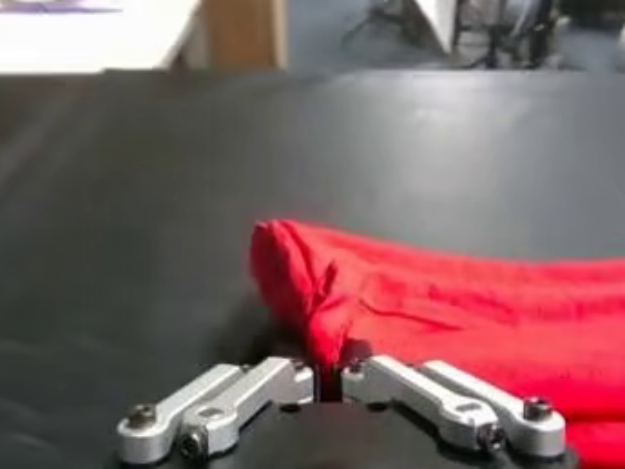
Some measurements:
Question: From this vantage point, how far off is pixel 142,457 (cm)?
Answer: 15.4 cm

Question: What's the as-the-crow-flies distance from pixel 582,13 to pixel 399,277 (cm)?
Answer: 395.9 cm

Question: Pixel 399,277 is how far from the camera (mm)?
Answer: 281 mm

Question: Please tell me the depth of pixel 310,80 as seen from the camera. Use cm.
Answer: 53.8 cm

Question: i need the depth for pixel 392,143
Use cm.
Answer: 43.6 cm

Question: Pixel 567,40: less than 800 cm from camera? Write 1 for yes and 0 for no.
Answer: 1

